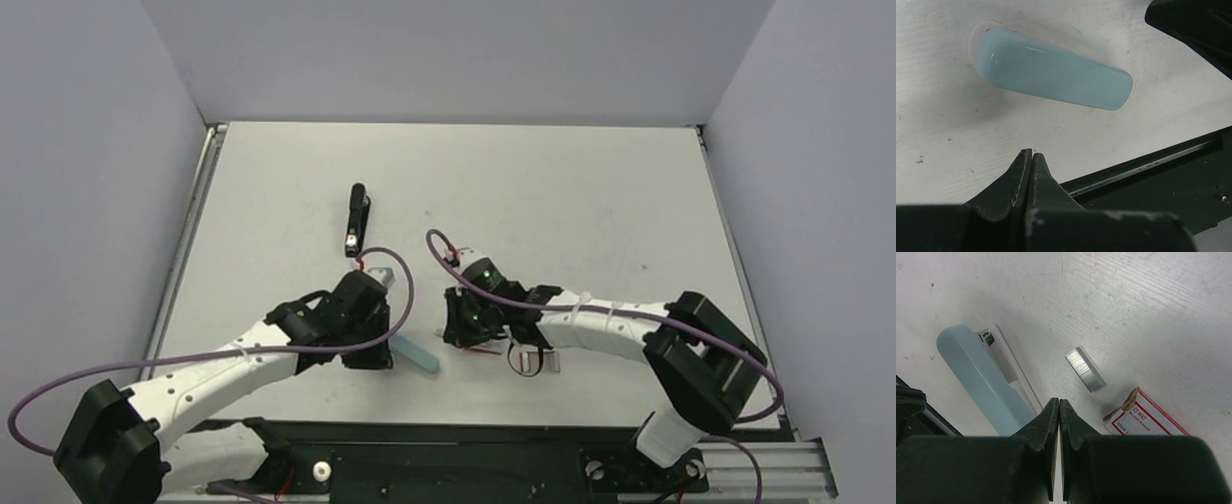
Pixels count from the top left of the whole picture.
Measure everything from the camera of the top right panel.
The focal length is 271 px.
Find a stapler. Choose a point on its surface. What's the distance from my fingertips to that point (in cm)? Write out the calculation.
Where the fingertips would meet: pixel (1032, 157), depth ≈ 14.9 cm
Stapler: pixel (1053, 75), depth ≈ 14.5 cm
Ahead = object depth − fingertip depth = 14.5 − 14.9 = -0.4 cm
Right of the fingertips ≈ 1.1 cm
Down from the fingertips ≈ -4.4 cm
Distance = √(ahead² + right² + down²) = √((-0.4)² + 1.1² + (-4.4)²) = 4.6 cm
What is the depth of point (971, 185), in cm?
21.7
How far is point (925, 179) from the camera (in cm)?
20.1
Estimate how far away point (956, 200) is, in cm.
21.9
